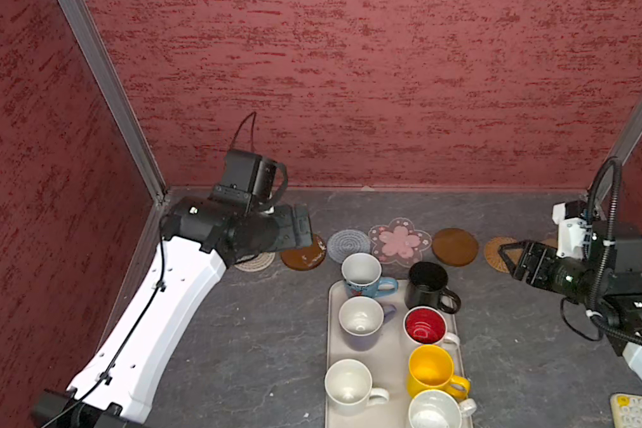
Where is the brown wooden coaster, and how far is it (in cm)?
(455, 247), 111.5 cm
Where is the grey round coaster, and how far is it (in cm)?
(342, 243), 111.6 cm
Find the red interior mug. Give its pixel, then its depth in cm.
(424, 325), 94.9 cm
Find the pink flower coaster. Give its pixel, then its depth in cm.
(399, 242), 112.7 cm
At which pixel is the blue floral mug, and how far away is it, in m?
(361, 271), 0.996 m
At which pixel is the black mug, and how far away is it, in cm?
(427, 286), 99.7 cm
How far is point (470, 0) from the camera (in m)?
0.874
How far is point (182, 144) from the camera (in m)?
1.165
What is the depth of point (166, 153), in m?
1.188
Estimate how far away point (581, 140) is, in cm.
114.4
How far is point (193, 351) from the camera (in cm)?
94.6
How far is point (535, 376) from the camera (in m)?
0.918
